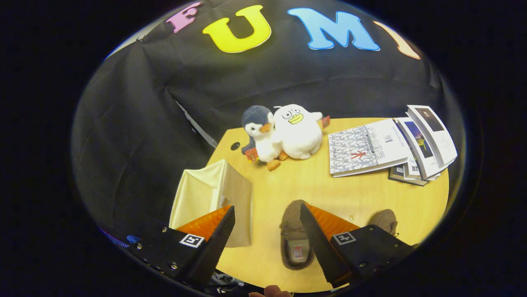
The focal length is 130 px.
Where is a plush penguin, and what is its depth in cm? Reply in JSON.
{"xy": [297, 135], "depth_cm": 38.5}
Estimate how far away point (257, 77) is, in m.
0.51
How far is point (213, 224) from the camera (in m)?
0.10
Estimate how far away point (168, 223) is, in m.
0.63
